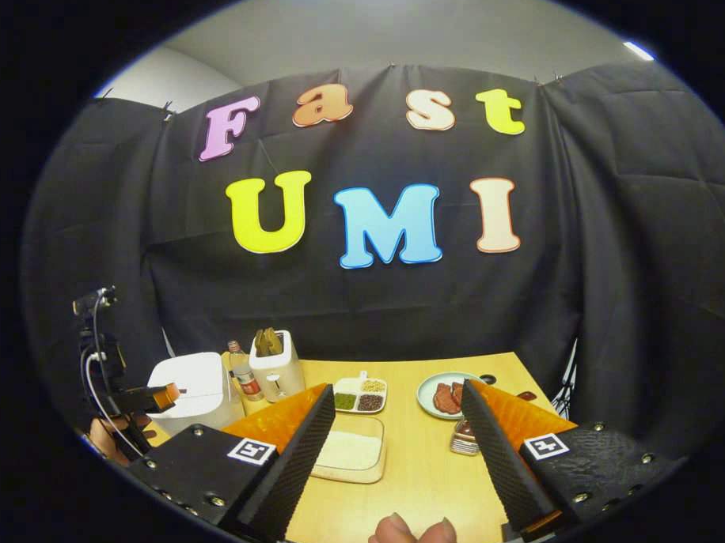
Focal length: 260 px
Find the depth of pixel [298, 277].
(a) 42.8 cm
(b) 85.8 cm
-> (b)
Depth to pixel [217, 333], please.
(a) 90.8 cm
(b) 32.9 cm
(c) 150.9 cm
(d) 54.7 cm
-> (a)
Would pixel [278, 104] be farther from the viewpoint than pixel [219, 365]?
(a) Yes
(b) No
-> (a)
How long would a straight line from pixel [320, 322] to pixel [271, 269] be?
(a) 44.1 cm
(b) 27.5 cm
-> (b)
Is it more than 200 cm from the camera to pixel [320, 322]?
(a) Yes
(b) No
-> (b)
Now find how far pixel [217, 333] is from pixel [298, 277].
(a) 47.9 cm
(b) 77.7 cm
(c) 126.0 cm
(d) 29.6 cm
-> (a)
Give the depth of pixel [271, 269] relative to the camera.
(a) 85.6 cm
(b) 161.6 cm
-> (a)
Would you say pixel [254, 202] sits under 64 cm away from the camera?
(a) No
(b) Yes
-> (a)
